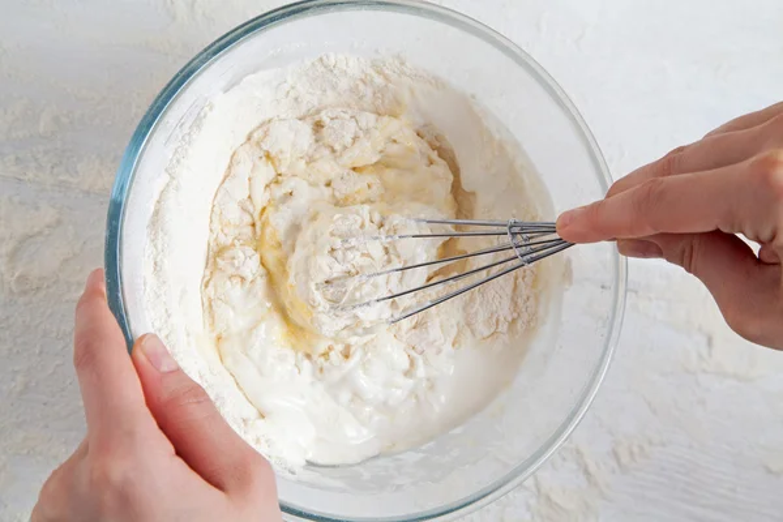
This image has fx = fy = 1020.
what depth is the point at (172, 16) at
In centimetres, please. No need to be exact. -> The depth is 43 centimetres.
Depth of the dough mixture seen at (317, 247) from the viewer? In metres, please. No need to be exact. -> It's roughly 0.41 metres from the lens.
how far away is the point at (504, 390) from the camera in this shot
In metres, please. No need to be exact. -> Around 0.41 metres.
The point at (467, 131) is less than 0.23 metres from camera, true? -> No.
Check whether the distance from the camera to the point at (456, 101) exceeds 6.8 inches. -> Yes.
